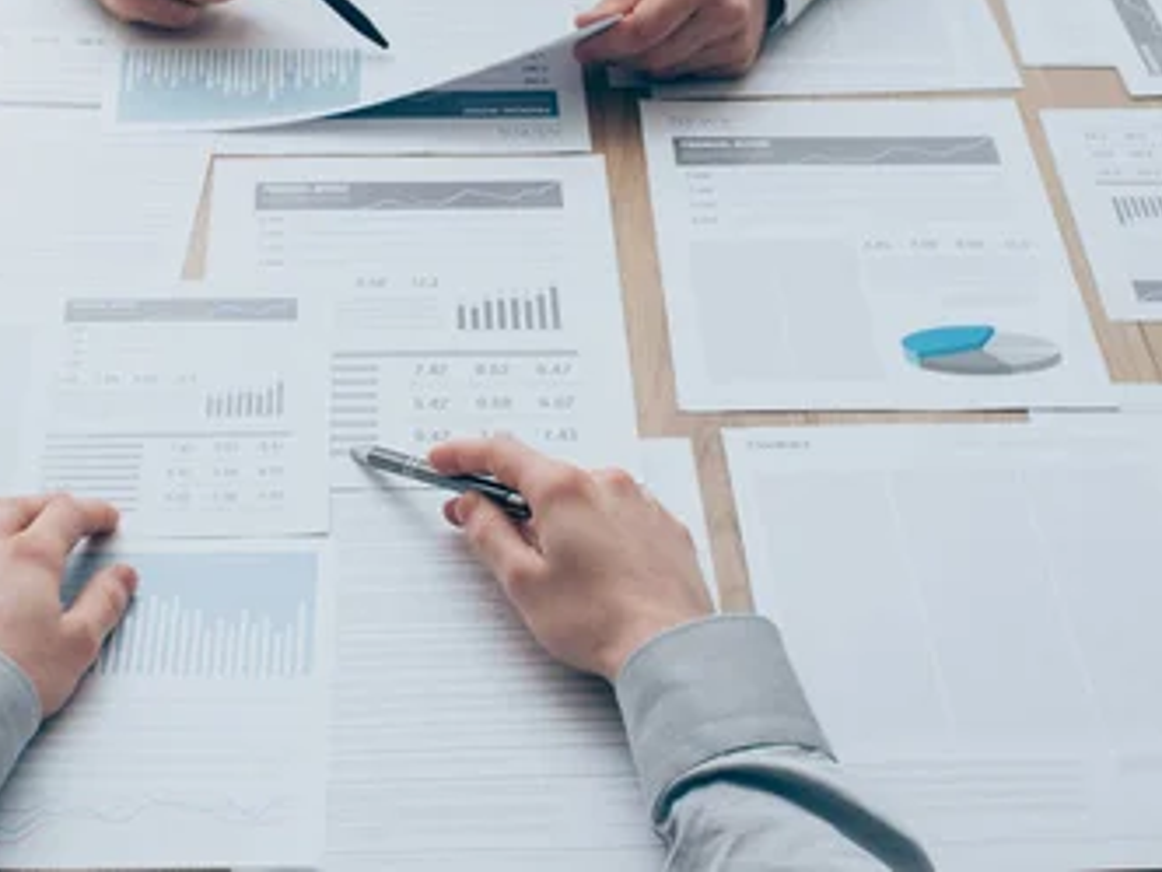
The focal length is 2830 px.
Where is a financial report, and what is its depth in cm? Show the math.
Location: (862, 260)
Edge pixels: (656, 208), (1086, 320)
Size in the image = √((1086 − 656)² + (320 − 208)²) = 444 px
Actual size ≈ 22.4 cm
Distance from the camera = focal length × actual size / size in the image = 2830 × 22.4 / 444 = 142.8 cm
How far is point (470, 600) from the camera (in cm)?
126.9
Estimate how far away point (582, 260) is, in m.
1.42
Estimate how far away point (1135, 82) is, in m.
1.53
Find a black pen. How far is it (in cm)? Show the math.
Location: (442, 478)
Edge pixels: (351, 450), (530, 506)
Size in the image = √((530 − 351)² + (506 − 450)²) = 188 px
Actual size ≈ 8.7 cm
Distance from the camera = focal length × actual size / size in the image = 2830 × 8.7 / 188 = 131.0 cm
